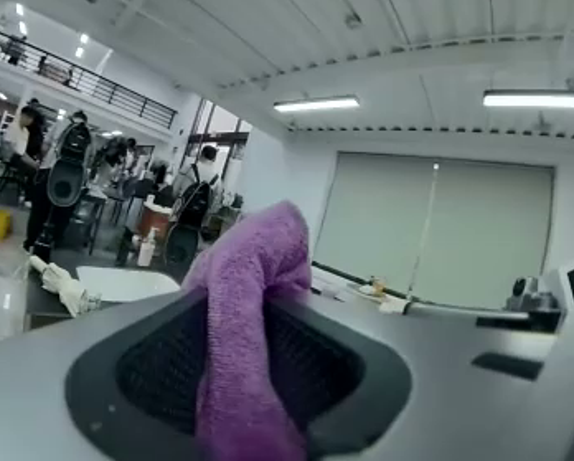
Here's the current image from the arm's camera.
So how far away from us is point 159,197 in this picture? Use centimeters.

That's 329.5 centimeters.

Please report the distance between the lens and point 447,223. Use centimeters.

Approximately 357.0 centimeters.

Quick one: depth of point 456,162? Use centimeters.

351.2 centimeters or so.

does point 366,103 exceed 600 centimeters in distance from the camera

No

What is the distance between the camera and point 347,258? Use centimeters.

Maybe 440.2 centimeters.

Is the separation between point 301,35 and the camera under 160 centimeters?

No

